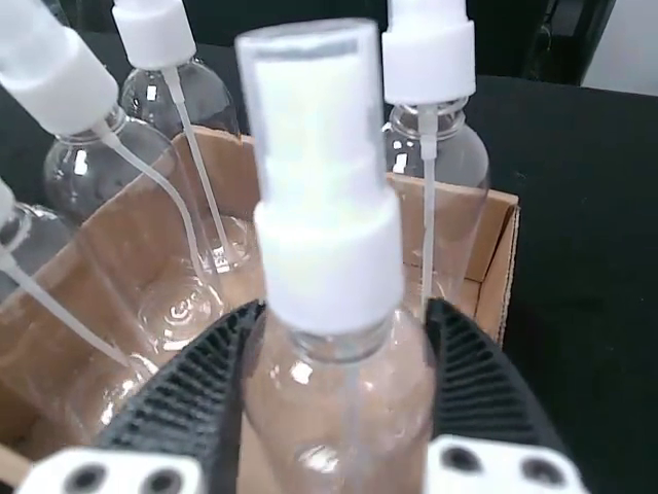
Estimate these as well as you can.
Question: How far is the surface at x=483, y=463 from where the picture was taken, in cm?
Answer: 7.5 cm

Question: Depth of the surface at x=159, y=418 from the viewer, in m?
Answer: 0.087 m

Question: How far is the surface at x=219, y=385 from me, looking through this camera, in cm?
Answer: 9.6 cm

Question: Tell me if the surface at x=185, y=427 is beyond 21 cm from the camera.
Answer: no

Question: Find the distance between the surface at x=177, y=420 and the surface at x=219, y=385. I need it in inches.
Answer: 0.4 in

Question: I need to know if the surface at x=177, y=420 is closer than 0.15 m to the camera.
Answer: yes

